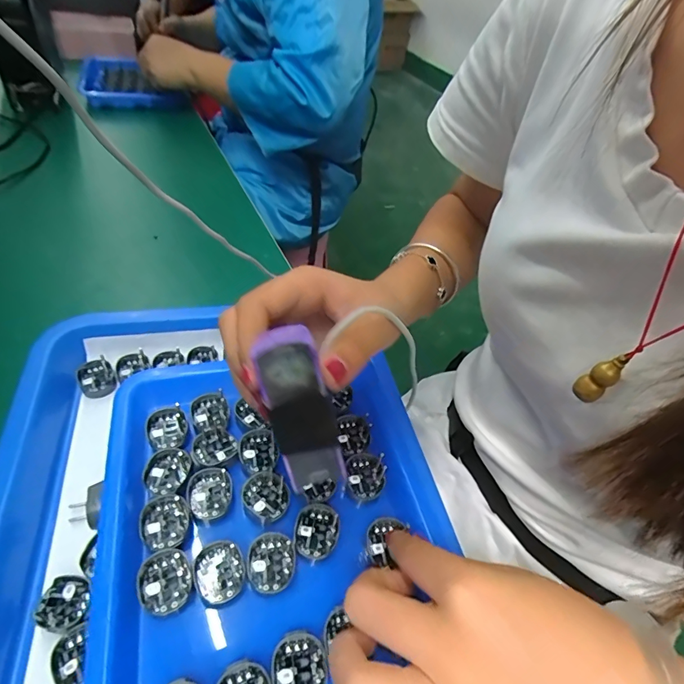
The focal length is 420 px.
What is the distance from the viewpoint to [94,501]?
25.0cm

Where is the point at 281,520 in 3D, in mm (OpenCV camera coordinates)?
(-35, 104, 244)

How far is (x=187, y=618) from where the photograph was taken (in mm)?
208

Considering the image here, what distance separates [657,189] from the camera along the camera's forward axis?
0.157m

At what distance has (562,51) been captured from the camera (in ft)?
0.653

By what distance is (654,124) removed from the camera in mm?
156

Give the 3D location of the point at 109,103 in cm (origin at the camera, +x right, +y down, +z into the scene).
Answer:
(-39.8, -40.8, 71.7)

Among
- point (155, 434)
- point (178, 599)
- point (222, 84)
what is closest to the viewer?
point (178, 599)

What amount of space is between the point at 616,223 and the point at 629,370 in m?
0.060

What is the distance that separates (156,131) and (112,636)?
0.822 m

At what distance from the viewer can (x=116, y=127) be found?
71.6 centimetres

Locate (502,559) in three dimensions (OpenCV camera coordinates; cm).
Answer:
(11.4, 15.5, 29.8)

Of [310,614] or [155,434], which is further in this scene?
[155,434]

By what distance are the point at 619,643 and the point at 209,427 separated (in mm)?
230

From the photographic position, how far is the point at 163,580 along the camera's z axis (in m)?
0.212

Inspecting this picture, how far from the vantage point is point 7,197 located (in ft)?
1.663

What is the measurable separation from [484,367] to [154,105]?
29.40 inches

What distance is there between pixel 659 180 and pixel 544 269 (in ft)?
0.178

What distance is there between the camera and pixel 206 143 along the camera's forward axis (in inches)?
35.68

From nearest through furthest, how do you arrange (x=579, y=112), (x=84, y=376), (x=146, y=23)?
1. (x=579, y=112)
2. (x=84, y=376)
3. (x=146, y=23)

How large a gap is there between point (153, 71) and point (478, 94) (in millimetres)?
649

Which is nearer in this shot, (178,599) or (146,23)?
(178,599)

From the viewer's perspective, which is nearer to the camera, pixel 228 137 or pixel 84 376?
pixel 84 376
